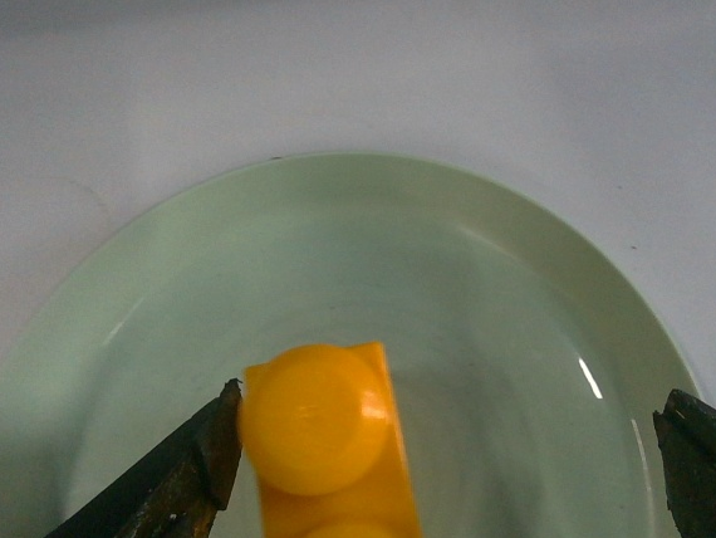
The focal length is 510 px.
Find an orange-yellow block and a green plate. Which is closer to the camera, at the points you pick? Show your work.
Orange-yellow block: at (318, 416), depth ≈ 8.5 cm
Green plate: at (533, 363), depth ≈ 14.8 cm
Depths: 8.5 < 14.8
Closer: orange-yellow block
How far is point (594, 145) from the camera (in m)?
0.18
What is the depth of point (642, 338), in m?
0.14
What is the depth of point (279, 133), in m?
0.18
